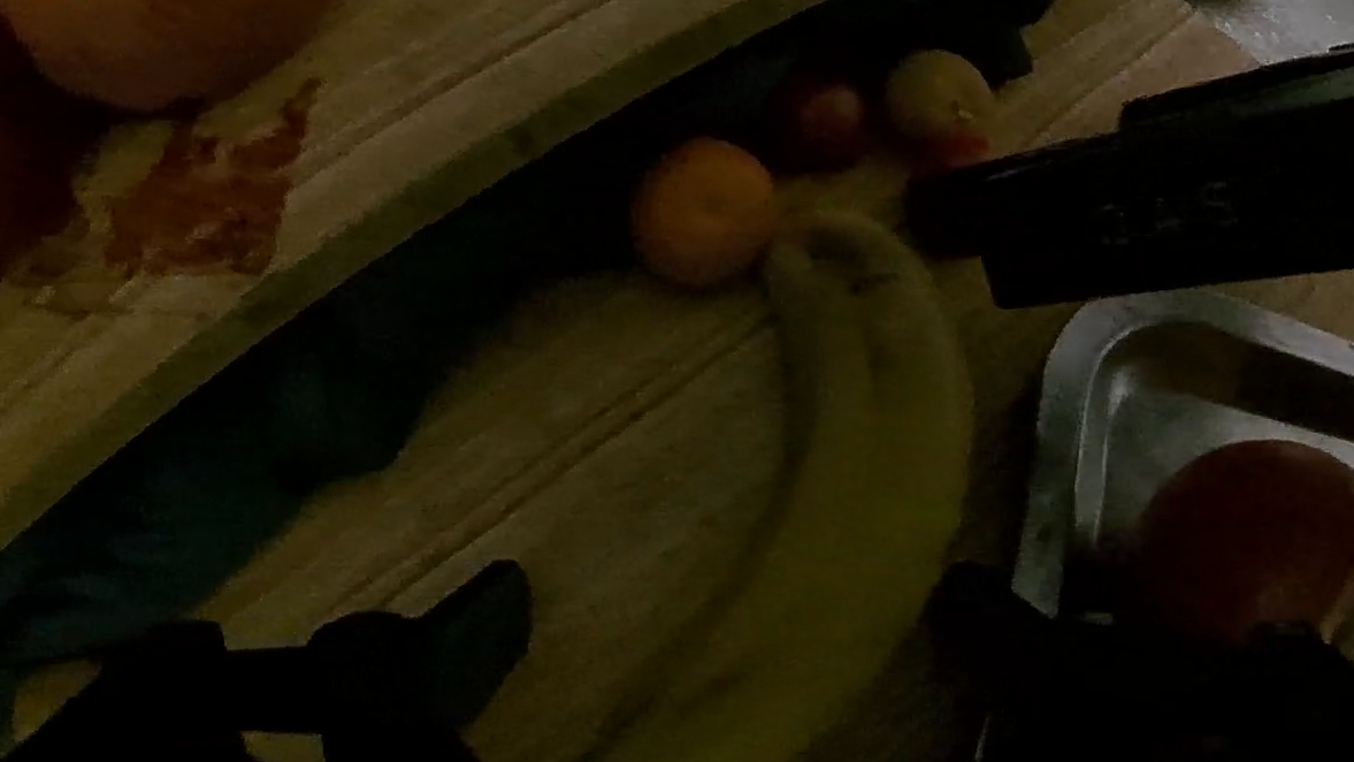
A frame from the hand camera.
[request] If the goal is to get the metal tray at pixel (1148, 379) nearer the photo's vertical midline, should I tap its left or right side?
[reply] right
[request] If this image were split down the middle into two tiles, which tile would lack the part of the metal tray at pixel (1148, 379), left or right?
[reply] left
